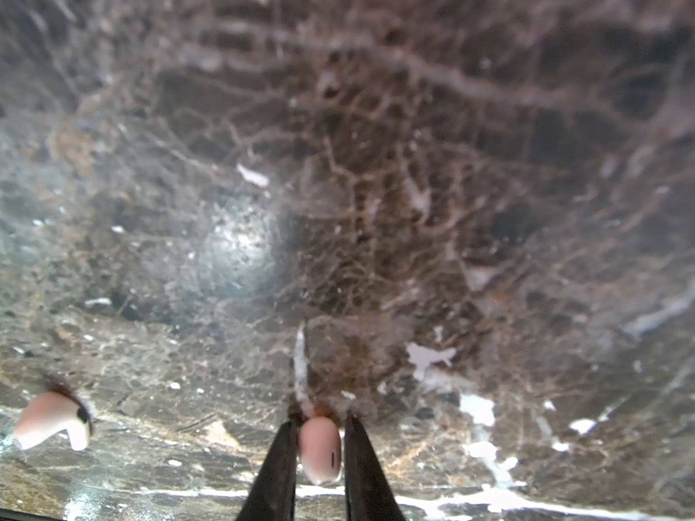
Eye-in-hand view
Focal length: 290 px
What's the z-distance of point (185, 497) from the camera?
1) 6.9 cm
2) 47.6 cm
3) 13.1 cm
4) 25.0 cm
3) 13.1 cm
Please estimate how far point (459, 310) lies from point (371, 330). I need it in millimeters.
20 mm
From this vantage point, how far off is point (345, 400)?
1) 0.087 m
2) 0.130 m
1) 0.087 m
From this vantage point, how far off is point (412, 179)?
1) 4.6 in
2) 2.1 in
2) 2.1 in
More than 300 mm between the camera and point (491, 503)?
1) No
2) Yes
1) No
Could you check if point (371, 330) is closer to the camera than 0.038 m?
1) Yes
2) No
2) No
